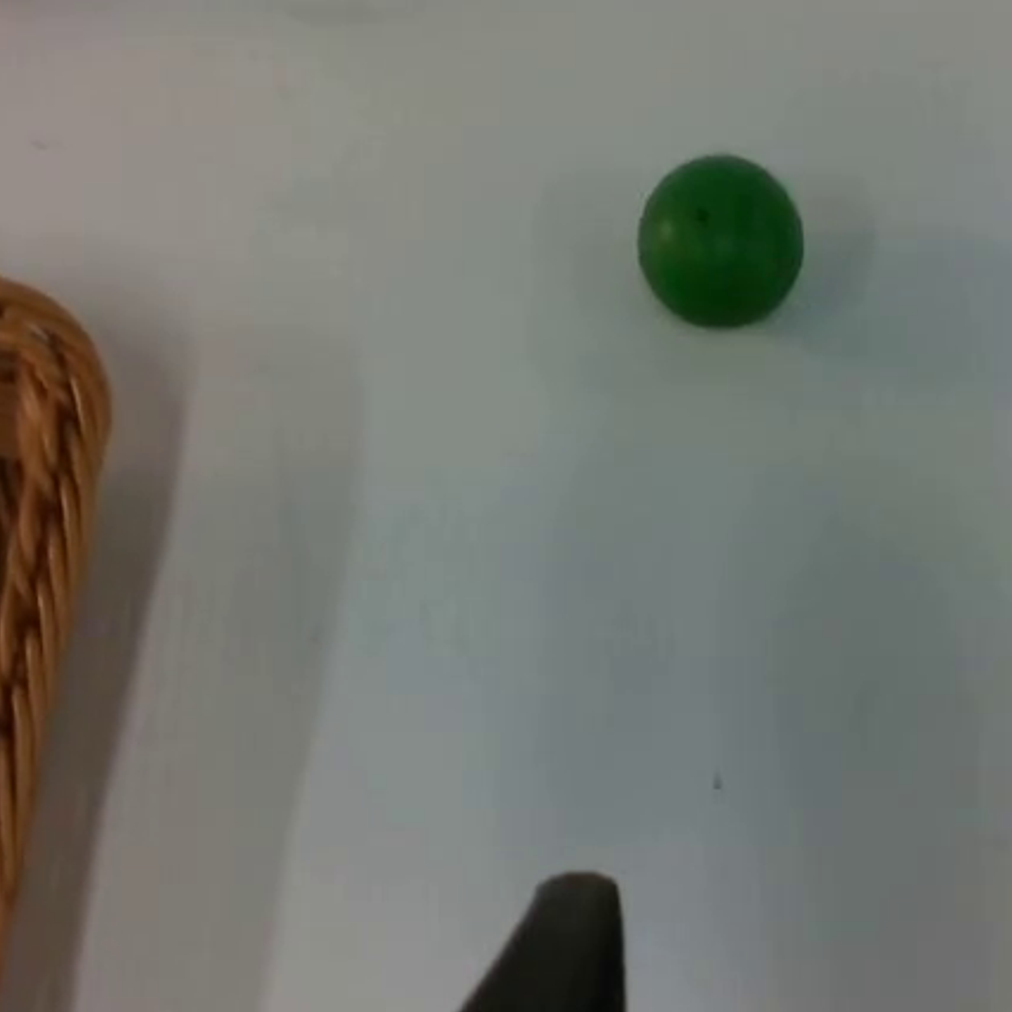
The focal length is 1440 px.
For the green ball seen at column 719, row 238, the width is 4.3 cm.
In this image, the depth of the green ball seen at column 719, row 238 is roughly 36.9 cm.
